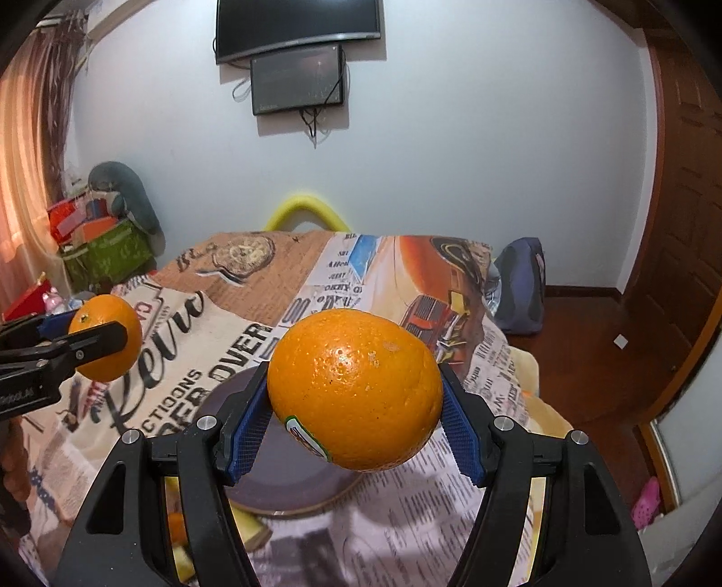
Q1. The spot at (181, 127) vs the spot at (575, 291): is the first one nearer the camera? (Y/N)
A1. Y

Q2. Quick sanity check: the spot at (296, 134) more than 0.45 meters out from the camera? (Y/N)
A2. Y

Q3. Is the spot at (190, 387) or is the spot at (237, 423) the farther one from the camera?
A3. The spot at (190, 387)

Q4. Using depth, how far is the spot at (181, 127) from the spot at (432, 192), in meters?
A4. 1.313 meters

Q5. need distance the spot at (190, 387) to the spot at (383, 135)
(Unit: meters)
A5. 1.170 meters

